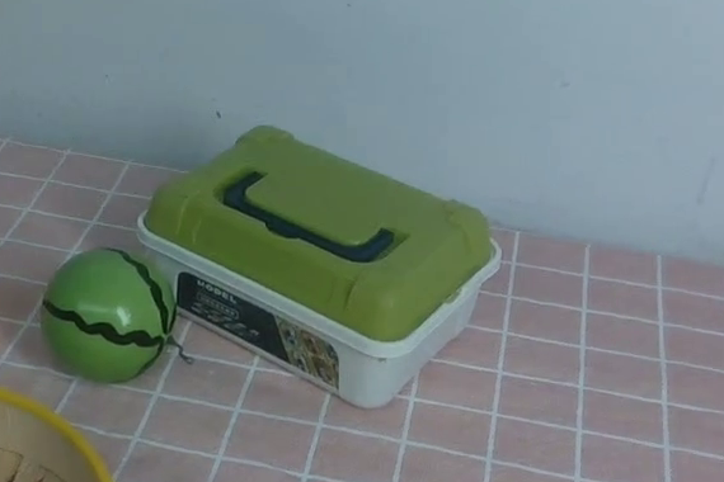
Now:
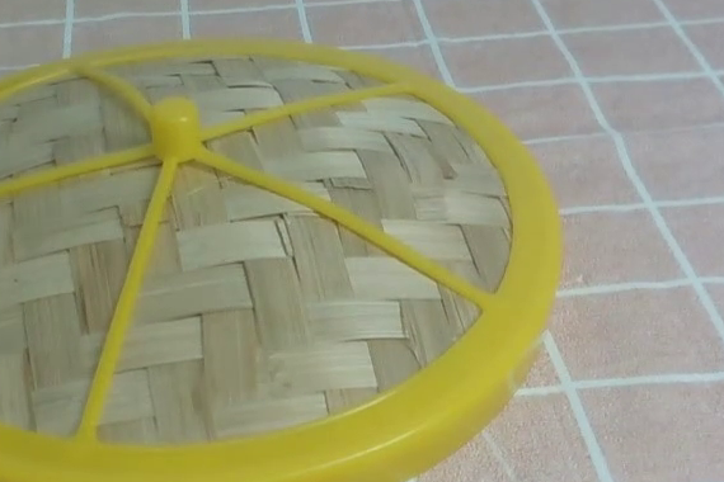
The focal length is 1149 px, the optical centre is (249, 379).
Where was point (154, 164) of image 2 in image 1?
out of view
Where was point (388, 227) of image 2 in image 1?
out of view
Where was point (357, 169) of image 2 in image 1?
out of view
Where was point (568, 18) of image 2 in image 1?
out of view
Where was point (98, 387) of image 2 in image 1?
out of view
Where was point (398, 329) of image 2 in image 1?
out of view
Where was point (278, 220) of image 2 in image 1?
out of view
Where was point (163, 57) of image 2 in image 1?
out of view
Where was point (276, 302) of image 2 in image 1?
out of view
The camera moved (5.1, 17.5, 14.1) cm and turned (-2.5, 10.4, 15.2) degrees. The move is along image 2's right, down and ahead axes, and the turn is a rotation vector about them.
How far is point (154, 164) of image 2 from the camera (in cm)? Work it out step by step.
Same point in image 1: out of view, so can't triangulate
Depth ≈ 33.1 cm
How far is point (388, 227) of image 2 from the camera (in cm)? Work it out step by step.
Same point in image 1: out of view, so can't triangulate
Depth ≈ 31.9 cm
